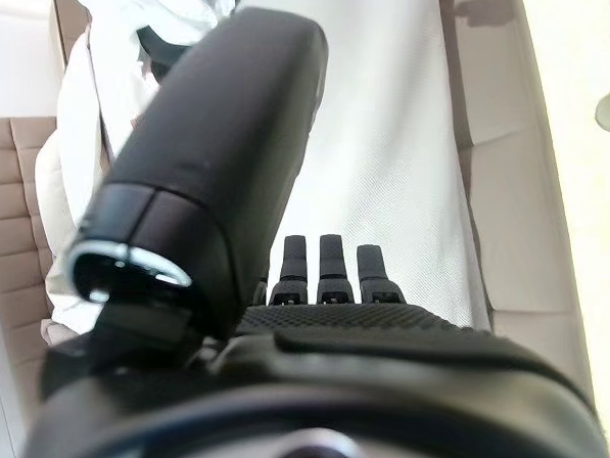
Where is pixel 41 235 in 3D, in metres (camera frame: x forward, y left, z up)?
(1.702, 1.518, -0.038)

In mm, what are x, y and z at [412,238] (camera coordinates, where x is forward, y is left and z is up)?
(410, -138, -12)

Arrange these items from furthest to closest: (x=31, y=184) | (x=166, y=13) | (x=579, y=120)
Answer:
(x=31, y=184) > (x=579, y=120) > (x=166, y=13)

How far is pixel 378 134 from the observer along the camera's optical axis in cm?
39.8

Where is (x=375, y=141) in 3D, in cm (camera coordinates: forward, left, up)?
(39.9, -8.9, 11.2)

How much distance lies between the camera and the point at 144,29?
395 mm

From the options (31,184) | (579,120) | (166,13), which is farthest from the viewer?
(31,184)

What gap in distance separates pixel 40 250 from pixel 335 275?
219.6cm

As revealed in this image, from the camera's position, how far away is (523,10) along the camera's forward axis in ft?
1.39

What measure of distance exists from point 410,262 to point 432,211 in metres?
0.07

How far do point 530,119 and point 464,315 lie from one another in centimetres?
27.5

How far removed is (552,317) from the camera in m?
0.45

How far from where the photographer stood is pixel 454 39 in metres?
0.45

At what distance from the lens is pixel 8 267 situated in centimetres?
156.7

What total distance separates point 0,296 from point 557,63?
2327mm

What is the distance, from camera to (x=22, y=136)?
5.351ft

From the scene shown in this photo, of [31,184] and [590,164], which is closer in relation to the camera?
[590,164]

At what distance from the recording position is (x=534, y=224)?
441 millimetres

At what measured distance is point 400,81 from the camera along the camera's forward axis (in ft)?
1.31

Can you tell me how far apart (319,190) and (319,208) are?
0.02 metres

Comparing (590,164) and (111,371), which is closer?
(111,371)

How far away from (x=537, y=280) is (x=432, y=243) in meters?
0.17
